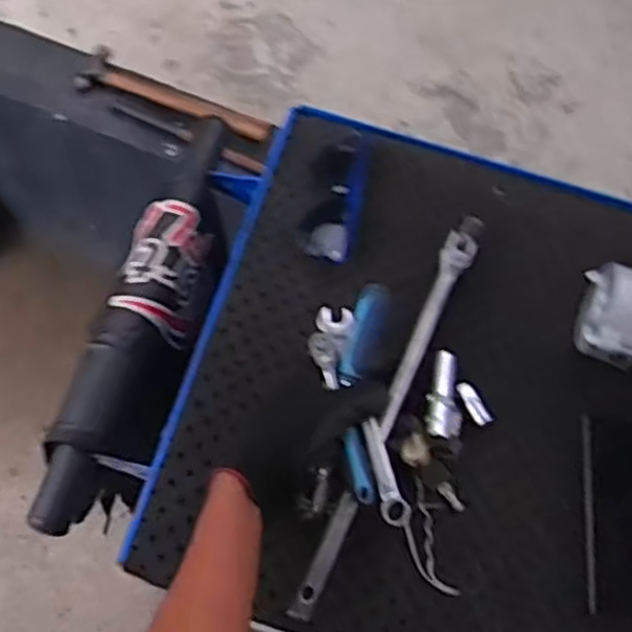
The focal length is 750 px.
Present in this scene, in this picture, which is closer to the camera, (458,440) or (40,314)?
(458,440)

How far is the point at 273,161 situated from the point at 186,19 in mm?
1562

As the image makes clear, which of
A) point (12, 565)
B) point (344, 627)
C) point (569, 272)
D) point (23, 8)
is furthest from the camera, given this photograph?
point (23, 8)

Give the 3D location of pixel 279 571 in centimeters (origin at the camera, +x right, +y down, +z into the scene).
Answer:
(-3.0, 19.9, 60.2)

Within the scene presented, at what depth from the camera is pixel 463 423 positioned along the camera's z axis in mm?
648

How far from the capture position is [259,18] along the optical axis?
2.078 m

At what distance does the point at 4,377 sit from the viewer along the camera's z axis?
154.3 cm

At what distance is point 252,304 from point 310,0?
1667 millimetres

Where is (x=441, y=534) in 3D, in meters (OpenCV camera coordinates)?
(0.099, 0.174, 0.621)

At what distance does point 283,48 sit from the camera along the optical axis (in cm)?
200.0

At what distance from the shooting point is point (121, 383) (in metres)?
0.667

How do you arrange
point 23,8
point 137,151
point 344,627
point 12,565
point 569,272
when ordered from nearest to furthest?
point 344,627
point 569,272
point 137,151
point 12,565
point 23,8

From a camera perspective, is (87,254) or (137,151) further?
(87,254)

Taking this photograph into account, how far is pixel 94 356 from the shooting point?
65.8 cm

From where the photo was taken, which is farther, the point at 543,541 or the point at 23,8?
the point at 23,8

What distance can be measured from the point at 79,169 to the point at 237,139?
0.331m

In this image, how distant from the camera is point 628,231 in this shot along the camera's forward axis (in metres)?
0.686

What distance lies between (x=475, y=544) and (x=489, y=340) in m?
0.179

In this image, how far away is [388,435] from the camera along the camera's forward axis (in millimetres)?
615

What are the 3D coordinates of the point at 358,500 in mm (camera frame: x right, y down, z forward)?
(31, 139, 584)

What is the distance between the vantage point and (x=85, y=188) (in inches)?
55.60

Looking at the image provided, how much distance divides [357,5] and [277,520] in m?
1.749

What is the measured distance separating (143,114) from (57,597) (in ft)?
3.028
